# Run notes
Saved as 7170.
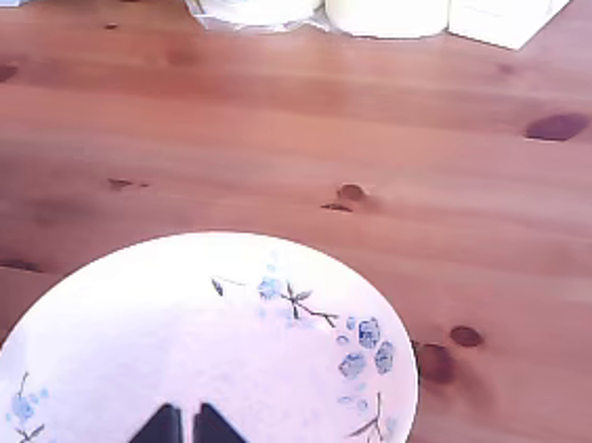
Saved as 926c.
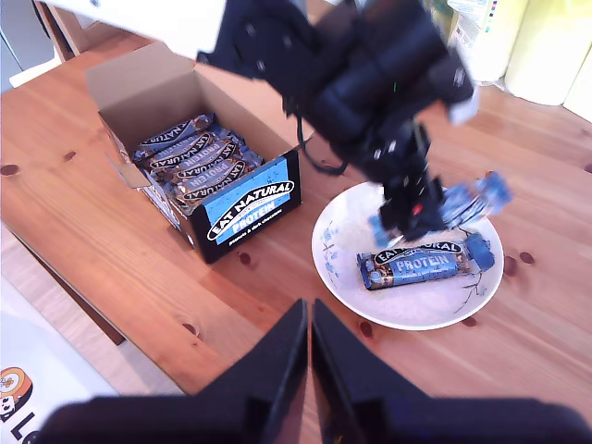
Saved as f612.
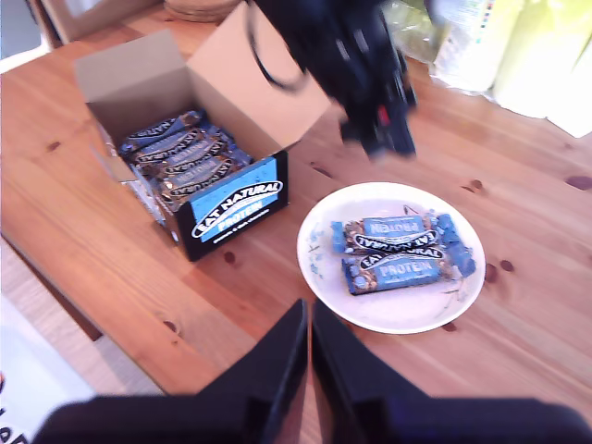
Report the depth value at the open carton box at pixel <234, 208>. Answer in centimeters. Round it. Its depth is about 46 cm.
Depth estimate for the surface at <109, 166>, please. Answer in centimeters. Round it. About 46 cm.
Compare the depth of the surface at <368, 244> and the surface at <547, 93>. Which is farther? It's the surface at <547, 93>.
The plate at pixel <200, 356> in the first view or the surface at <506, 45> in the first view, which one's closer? It looks like the plate at pixel <200, 356> in the first view is nearer.
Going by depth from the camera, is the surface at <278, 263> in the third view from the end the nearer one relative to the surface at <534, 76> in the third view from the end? yep
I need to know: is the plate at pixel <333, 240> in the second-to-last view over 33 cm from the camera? yep
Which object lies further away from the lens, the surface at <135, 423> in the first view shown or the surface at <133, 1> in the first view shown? My answer is the surface at <133, 1> in the first view shown.
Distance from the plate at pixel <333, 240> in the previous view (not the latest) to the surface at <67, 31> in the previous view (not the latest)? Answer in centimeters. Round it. Roughly 70 cm in a straight line.
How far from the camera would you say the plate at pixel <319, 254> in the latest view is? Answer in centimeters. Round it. The plate at pixel <319, 254> in the latest view sits about 46 cm away.
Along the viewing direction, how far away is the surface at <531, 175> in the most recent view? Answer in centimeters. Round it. Roughly 57 cm.
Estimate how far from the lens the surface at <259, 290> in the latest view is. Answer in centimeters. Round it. Somewhere near 45 cm.
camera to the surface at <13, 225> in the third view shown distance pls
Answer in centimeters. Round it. It's about 51 cm away.
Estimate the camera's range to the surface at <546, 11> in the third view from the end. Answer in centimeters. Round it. Roughly 71 cm.
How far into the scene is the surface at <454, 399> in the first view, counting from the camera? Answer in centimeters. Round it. Approximately 46 cm.
